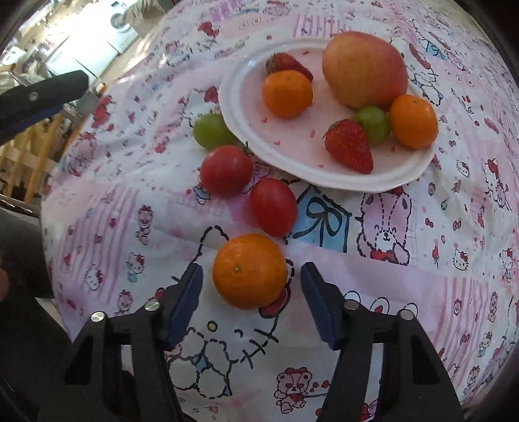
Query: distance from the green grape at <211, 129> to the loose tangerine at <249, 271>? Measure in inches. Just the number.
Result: 4
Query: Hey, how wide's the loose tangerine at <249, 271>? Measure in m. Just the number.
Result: 0.04
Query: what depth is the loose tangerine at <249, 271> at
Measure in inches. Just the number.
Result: 4
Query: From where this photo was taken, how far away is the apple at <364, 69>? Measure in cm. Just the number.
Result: 10
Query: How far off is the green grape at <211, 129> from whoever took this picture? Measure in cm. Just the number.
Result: 14
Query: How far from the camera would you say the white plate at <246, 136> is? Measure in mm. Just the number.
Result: 130
